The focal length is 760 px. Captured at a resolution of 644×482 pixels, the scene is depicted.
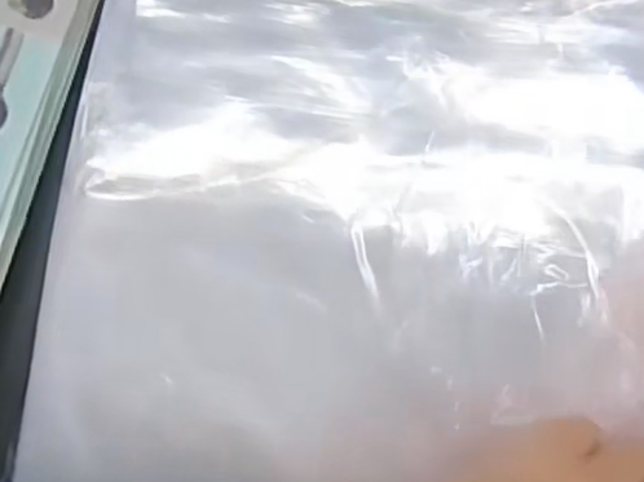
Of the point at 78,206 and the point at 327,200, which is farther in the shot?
the point at 78,206

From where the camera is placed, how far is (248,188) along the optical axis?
0.282 metres

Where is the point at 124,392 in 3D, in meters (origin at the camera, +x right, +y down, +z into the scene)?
(-0.070, 0.056, 0.305)

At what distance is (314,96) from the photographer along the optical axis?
0.296m

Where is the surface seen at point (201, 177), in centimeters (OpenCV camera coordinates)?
(-4.2, -2.4, 29.1)

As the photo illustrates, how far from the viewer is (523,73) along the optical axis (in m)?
0.279

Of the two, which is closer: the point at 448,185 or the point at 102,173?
the point at 448,185

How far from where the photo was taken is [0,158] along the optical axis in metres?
0.332

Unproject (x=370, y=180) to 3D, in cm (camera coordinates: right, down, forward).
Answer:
(1.9, -2.2, 27.9)

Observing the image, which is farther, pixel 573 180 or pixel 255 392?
pixel 255 392

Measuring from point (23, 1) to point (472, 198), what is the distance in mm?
207

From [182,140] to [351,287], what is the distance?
3.36 inches

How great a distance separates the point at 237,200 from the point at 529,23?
0.130 meters

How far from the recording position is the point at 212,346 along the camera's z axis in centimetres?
29.8

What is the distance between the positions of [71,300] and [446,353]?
14.3 centimetres

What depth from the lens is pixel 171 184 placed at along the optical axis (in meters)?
0.292

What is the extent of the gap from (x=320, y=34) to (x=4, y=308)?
0.169 meters

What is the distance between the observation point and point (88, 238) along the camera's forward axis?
1.000ft

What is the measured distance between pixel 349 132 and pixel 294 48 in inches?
1.88

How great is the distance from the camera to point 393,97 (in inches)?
11.33

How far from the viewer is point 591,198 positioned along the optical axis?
0.264 meters
